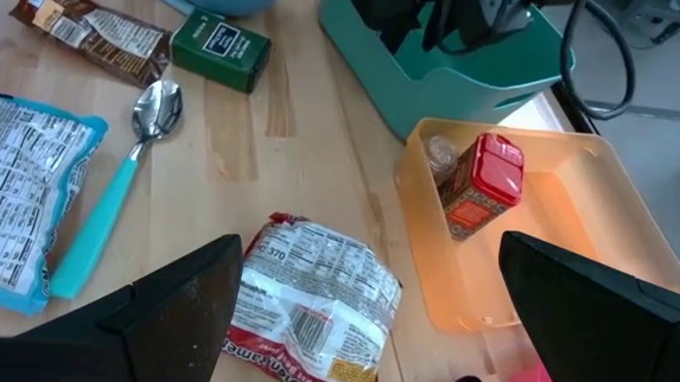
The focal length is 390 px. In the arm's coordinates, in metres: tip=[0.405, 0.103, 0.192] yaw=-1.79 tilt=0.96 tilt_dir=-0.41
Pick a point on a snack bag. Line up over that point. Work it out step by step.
Snack bag: pixel (305, 304)
Going straight down, the gripper lands at: (293, 358)
Offset right in the image ≈ 0.005 m
Offset up in the image ≈ 0.034 m
Image right, in the arm's axes = (cos(yaw), sin(yaw)) = (cos(-1.79), sin(-1.79)) = (-0.217, -0.976)
Image up, in the arm's axes = (-sin(yaw), cos(yaw)) = (0.976, -0.217)
Move = offset right · image right + offset up · image up = 0.005 · (-0.217, -0.976) + 0.034 · (0.976, -0.217) = (0.032, -0.012) m
Target = tip + move = (0.405, 0.103) + (0.032, -0.012) = (0.437, 0.091) m
Length of the move = √(0.032² + (-0.012)²) = 0.034 m
Already lined up (within 0.02 m)? 0.034 ≥ 0.02, so no
